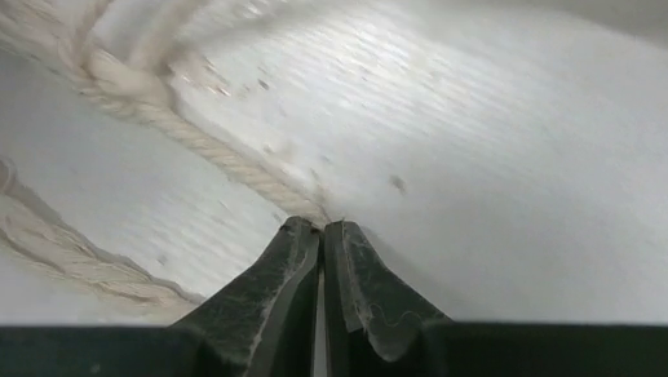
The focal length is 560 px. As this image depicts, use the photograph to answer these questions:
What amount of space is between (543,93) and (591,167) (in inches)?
0.89

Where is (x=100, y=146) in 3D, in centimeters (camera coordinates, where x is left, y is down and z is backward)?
(6.7, -1.2, -16.1)

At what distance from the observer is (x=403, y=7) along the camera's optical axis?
0.484ft

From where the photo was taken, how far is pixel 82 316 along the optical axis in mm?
164

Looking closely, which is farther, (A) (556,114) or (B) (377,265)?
(A) (556,114)

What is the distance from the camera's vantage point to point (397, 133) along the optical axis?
15.0 centimetres

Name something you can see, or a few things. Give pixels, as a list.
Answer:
- knotted cream twisted cord [128,88]

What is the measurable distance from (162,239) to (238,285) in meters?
0.072

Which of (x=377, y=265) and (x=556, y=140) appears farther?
(x=556, y=140)

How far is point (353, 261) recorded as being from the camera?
10.9 cm

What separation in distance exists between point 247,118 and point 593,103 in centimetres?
9.2

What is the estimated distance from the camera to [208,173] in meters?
0.157

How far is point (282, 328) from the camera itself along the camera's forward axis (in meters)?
0.084

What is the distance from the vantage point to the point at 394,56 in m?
0.149

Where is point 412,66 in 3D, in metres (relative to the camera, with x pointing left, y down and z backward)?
(-0.021, -0.033, -0.148)

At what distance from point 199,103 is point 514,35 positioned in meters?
0.087

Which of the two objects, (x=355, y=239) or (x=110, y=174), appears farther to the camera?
(x=110, y=174)

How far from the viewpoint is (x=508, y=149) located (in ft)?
0.481
